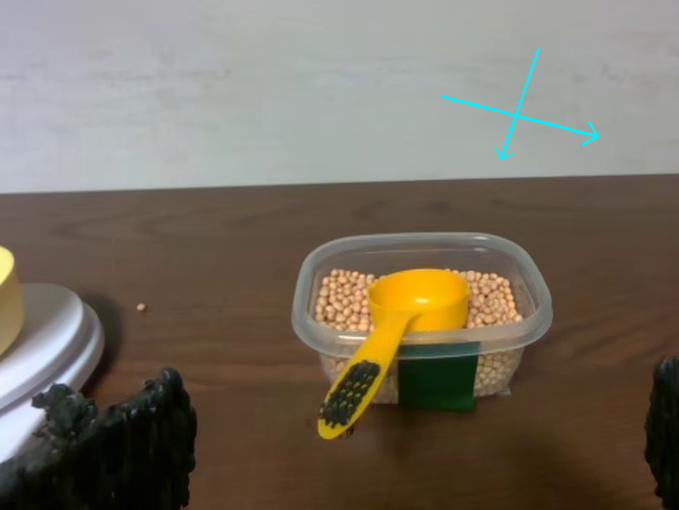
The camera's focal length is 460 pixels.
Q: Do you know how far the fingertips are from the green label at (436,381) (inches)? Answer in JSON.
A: {"value_in": 7.5}
